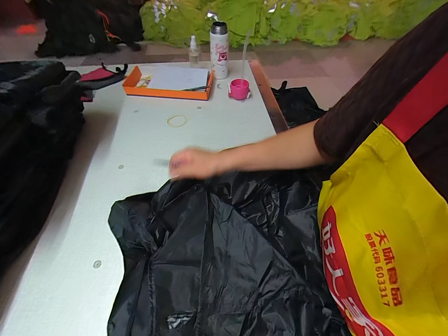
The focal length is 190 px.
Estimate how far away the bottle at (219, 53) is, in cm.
73.1
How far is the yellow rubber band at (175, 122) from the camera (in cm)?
64.4
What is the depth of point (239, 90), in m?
0.689
